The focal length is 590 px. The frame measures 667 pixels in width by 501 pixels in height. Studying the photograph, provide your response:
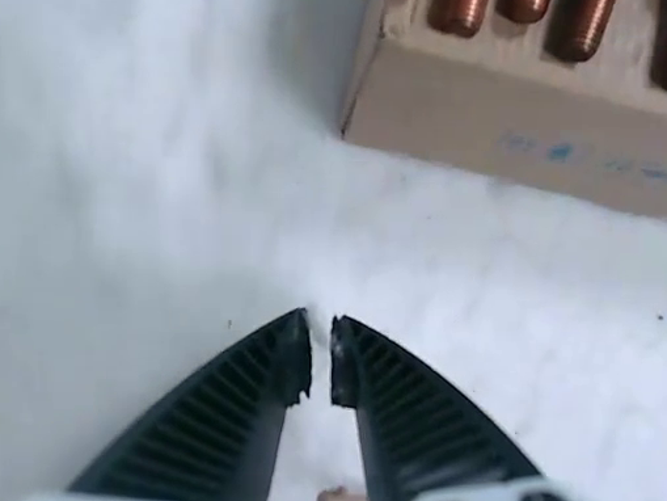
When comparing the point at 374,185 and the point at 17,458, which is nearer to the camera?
the point at 17,458

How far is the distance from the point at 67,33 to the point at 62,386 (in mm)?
88

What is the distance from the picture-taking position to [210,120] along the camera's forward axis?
0.538ft

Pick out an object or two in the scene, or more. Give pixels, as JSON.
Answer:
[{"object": "cardboard box", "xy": [558, 127]}]

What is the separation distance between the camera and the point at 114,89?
0.515ft

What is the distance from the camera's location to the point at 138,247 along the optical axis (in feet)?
0.512

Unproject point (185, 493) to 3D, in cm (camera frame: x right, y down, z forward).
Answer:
(-2.1, 3.4, 8.5)

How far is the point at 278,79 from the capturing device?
169mm

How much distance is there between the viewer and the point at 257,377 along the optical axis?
0.378 ft

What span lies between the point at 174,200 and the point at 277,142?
0.032 m

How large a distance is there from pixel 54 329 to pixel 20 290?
1.2 centimetres

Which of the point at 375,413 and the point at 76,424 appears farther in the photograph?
the point at 76,424

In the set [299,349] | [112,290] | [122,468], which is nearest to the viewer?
[122,468]

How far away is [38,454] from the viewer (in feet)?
0.480

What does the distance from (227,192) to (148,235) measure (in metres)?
0.023

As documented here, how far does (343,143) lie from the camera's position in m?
0.174

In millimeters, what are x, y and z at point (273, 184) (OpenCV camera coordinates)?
(-17, -19, 167)

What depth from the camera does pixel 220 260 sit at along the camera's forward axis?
16.1cm
